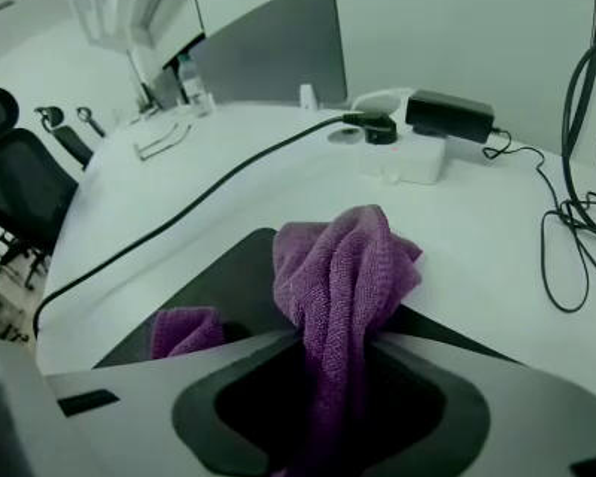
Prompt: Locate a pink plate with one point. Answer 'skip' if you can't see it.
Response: skip

